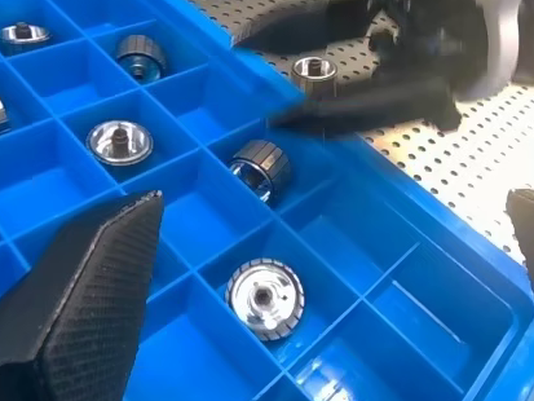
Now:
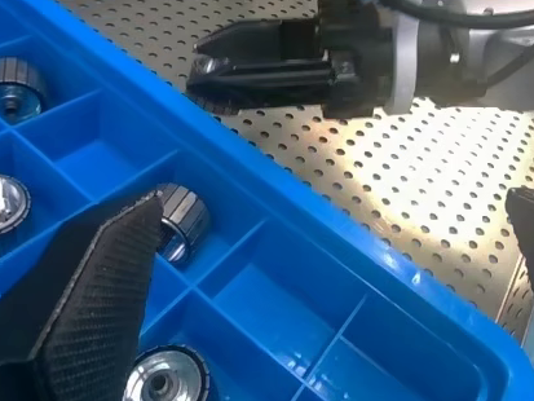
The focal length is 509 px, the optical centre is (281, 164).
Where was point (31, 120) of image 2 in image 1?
[156, 83]
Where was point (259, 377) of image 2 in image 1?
[323, 292]
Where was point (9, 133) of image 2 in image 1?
[139, 91]
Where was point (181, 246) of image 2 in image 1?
[268, 190]
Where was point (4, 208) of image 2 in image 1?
[132, 147]
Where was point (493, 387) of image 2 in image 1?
[522, 322]
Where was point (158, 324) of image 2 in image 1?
[246, 240]
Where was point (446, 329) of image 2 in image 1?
[484, 271]
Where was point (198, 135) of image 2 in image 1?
[287, 102]
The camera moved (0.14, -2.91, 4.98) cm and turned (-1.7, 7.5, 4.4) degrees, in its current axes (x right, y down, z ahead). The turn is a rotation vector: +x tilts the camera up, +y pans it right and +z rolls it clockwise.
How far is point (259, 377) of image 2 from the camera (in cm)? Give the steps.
In image 1: (323, 292)
Lens distortion: small
With the camera's turn undone = (323, 292) rotated by (1.7, -7.5, -4.4) degrees = (265, 275)
Disparity in y = 275 − 377 = -102 px
Pixels from centre = 275 − 164 = 111 px
Depth = (focal length × move down − pixels from centre × move ahead) / disparity = (509 × (-2.91) − 111 × 4.98) / (-102) = (-1481.19 − 552.78) / (-102) = -2033.97 / (-102) = 19.9 cm
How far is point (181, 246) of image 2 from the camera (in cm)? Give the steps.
In image 1: (268, 190)
Lens distortion: small
With the camera's turn undone = (268, 190) rotated by (1.7, -7.5, -4.4) degrees = (202, 179)
Disparity in y = 179 − 246 = -67 px
Pixels from centre = 179 − 164 = 15 px
Depth = (focal length × move down − pixels from centre × move ahead) / disparity = (509 × (-2.91) − 15 × 4.98) / (-67) = (-1481.19 − 74.7) / (-67) = -1555.89 / (-67) = 23.2 cm
